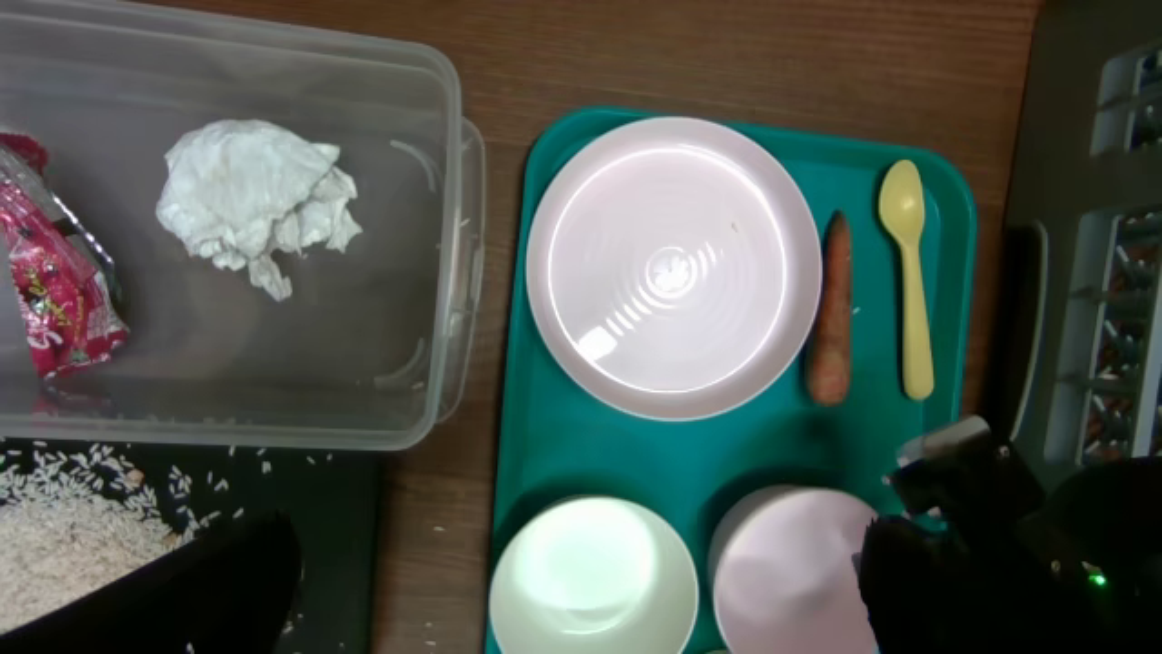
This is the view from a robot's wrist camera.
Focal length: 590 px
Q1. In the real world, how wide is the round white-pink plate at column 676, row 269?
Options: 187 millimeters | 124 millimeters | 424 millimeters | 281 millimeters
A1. 187 millimeters

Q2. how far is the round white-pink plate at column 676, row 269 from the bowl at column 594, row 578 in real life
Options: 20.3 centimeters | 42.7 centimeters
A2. 20.3 centimeters

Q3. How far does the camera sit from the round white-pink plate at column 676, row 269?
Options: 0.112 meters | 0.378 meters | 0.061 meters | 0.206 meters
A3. 0.378 meters

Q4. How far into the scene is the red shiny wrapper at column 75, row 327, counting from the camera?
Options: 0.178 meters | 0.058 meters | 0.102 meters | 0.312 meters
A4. 0.312 meters

